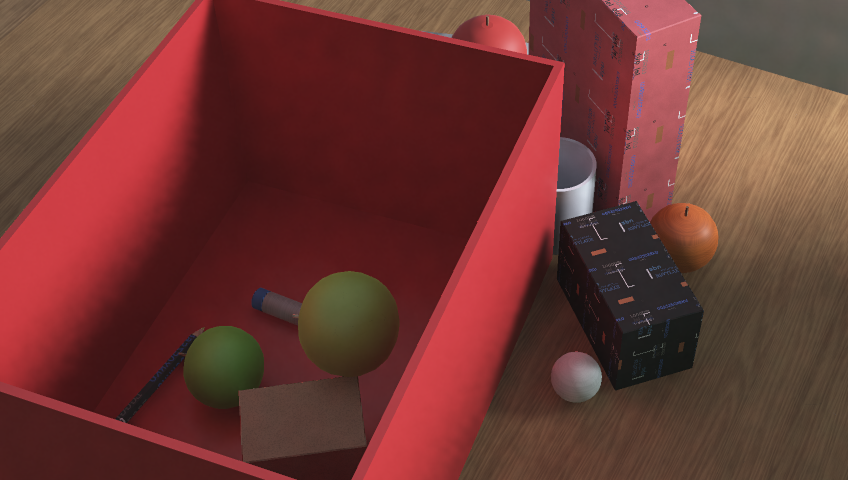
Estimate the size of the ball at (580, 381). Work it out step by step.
Physical size ≈ 3.8 cm
Edge pixels: (558, 359), (593, 394)
Apparent size = √((593 - 558)² + (394 - 359)²) = 49 px
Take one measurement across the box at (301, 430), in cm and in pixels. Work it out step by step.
Physical size ≈ 8.7 cm
Edge pixels: (241, 434), (364, 427)
Apparent size = √((364 - 241)² + (434 - 427)²) = 123 px
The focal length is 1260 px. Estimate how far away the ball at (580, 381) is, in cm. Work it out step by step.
Distance from the camera = focal length · physical size / apparent size = 1260 · 3.8 / 49 = 97.7 cm
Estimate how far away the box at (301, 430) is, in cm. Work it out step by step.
Distance from the camera = focal length · physical size / apparent size = 1260 · 8.7 / 123 = 89.1 cm
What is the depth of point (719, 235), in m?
1.116
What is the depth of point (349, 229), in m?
1.131
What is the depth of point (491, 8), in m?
1.345
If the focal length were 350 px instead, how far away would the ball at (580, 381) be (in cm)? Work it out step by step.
Distance from the camera = focal length · physical size / apparent size = 350 · 3.8 / 49 = 27.1 cm
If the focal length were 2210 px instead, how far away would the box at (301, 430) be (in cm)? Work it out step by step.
Distance from the camera = focal length · physical size / apparent size = 2210 · 8.7 / 123 = 156.3 cm
